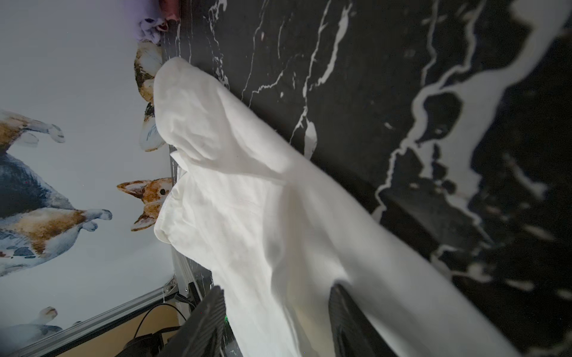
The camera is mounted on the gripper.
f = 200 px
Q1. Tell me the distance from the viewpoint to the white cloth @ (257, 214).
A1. Approximately 127 millimeters.

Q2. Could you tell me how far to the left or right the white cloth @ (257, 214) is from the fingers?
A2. Close to 14 millimeters left.

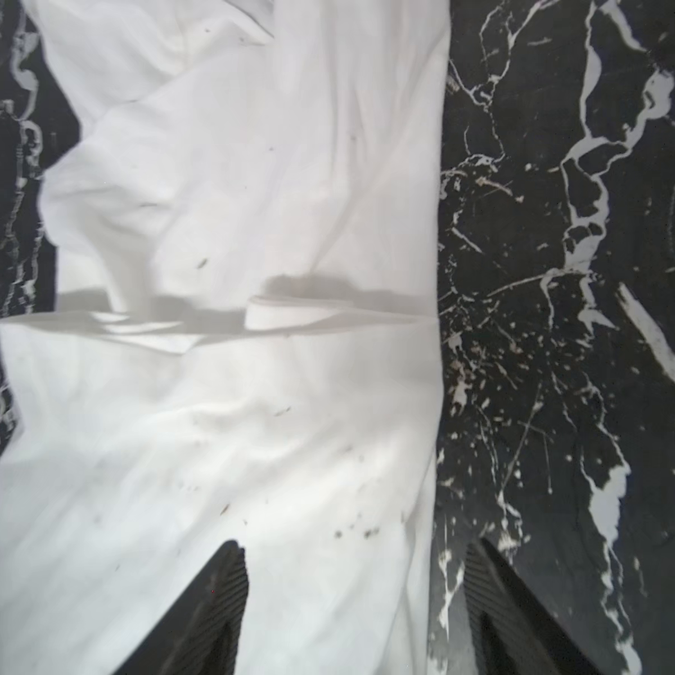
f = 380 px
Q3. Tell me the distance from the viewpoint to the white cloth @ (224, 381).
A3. Approximately 166 millimeters.

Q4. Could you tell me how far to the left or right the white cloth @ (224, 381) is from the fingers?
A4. Close to 59 millimeters left.

